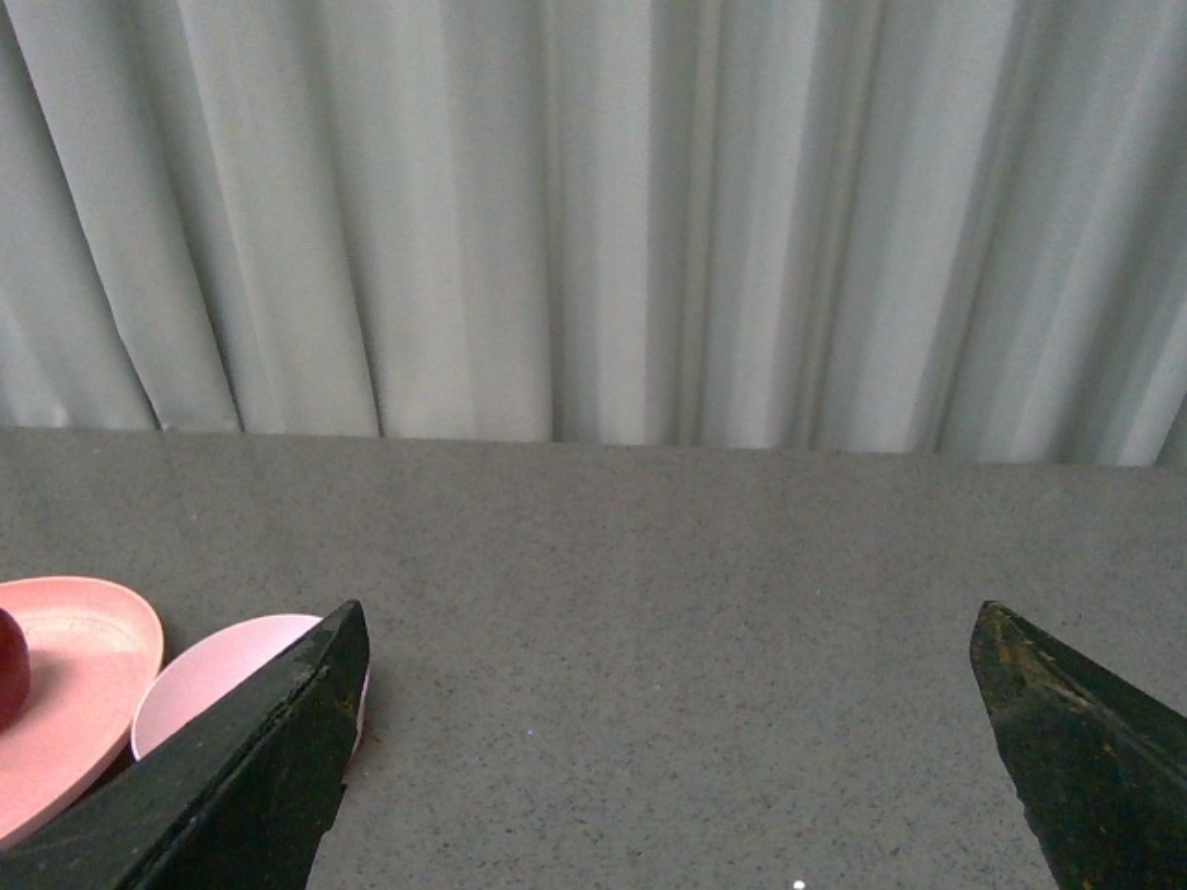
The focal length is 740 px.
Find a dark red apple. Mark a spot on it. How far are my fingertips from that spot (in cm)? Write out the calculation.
Where the fingertips would meet: at (652, 619), depth ≈ 10.0 cm
Dark red apple: at (13, 649), depth ≈ 43.0 cm
Forward = object depth - fingertip depth = 43.0 - 10.0 = 33.0 cm
Right of the fingertips ≈ -34.9 cm
Down from the fingertips ≈ 9.3 cm
Distance = √(forward² + right² + down²) = √(33.0² + (-34.9)² + 9.3²) = 48.9 cm
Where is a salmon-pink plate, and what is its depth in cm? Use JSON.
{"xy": [93, 635], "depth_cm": 49.4}
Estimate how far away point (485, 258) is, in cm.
62.7
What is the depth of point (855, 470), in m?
0.678
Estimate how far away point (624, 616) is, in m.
0.512
